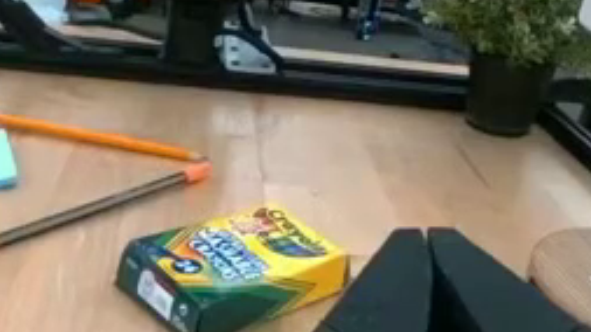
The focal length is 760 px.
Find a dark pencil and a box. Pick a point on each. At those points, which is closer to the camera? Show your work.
Dark pencil: at (195, 171), depth ≈ 54.4 cm
Box: at (216, 274), depth ≈ 38.8 cm
Comparison: 38.8 < 54.4
Closer to the camera: box
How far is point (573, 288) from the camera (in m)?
0.414
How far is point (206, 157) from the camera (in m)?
0.581
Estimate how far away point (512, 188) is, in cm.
62.2
